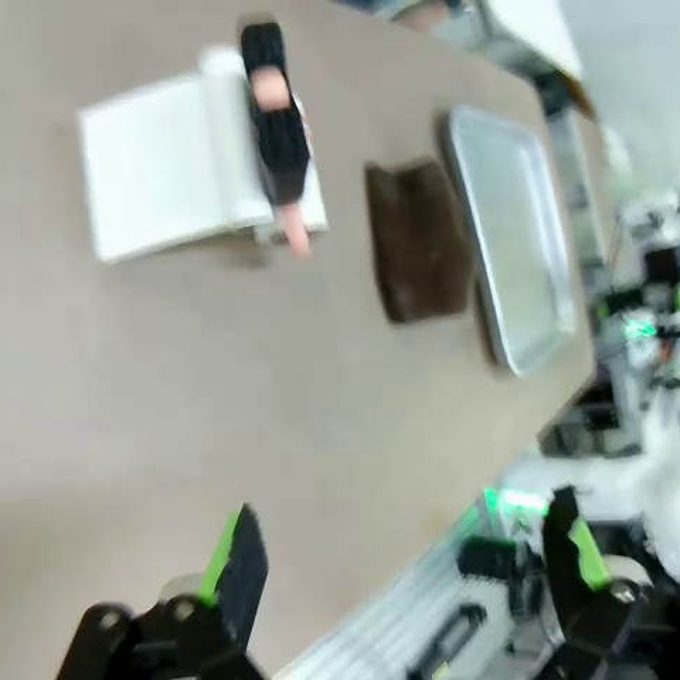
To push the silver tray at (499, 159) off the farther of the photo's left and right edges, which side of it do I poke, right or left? right
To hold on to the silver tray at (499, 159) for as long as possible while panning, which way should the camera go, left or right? right
